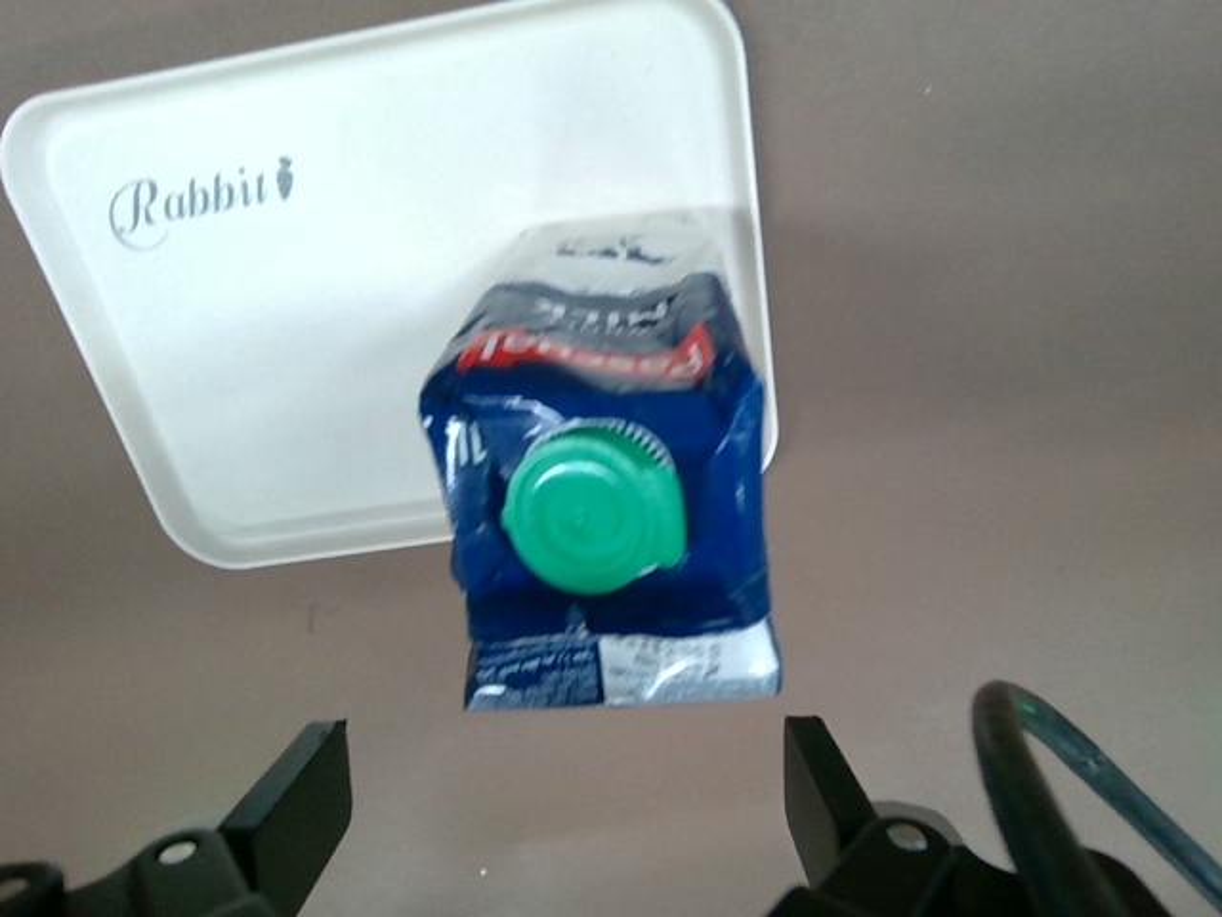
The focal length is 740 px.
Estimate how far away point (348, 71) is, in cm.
28.6
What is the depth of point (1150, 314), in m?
0.32
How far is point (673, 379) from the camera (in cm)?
15.1
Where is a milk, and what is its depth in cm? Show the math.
Pixel: (611, 572)
Edge pixels: (439, 474), (761, 454)
Apparent size = √((761 − 439)² + (474 − 454)²) = 323 px
Physical size ≈ 6.5 cm
Depth = focal length × physical size / apparent size = 740 × 6.5 / 323 = 14.9 cm
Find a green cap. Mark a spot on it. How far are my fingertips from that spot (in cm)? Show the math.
Where the fingertips would meet: at (567, 730), depth ≈ 16.4 cm
Green cap: at (594, 507), depth ≈ 13.8 cm
Forward = object depth − fingertip depth = 13.8 − 16.4 = -2.6 cm
Right of the fingertips ≈ 0.7 cm
Down from the fingertips ≈ -5.1 cm
Straight-line distance = √(forward² + right² + down²) = √((-2.6)² + 0.7² + (-5.1)²) = 5.8 cm
